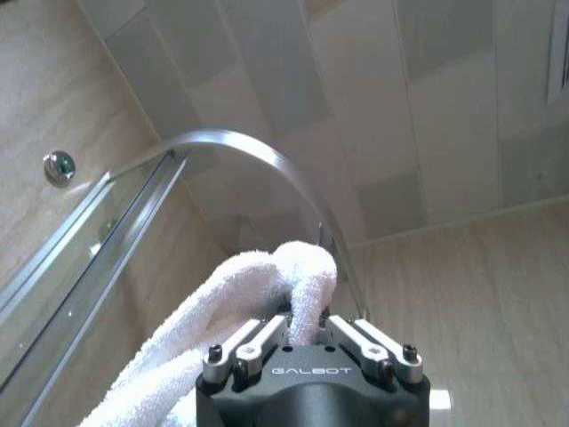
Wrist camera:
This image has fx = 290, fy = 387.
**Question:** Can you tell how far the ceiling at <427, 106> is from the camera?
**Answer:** 112.3 cm.

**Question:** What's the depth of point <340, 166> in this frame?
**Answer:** 132.8 cm.

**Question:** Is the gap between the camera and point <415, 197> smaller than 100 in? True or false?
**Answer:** True.

